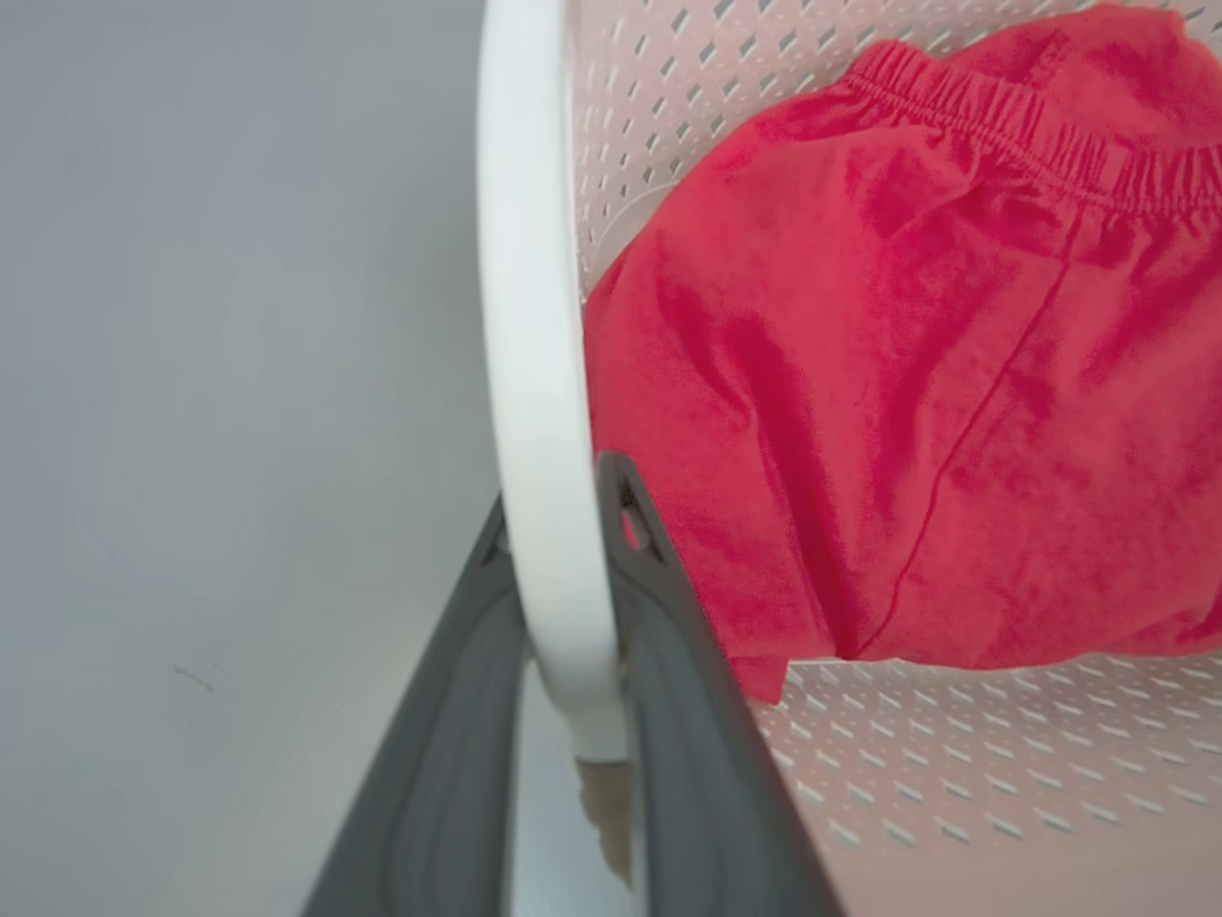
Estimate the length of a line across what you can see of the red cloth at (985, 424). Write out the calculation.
Actual size ≈ 16.8 cm
Opposite edges: (923, 53), (1025, 664)
Size in the image = √((1025 - 923)² + (664 - 53)²) = 619 px
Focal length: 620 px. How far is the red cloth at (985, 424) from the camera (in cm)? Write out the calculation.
Depth = focal length × actual size / size in the image = 620 × 16.8 / 619 = 16.8 cm
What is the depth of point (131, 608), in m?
0.217
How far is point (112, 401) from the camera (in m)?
0.221
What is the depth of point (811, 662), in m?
0.182
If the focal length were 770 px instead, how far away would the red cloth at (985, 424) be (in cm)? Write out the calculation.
Depth = focal length × actual size / size in the image = 770 × 16.8 / 619 = 20.9 cm
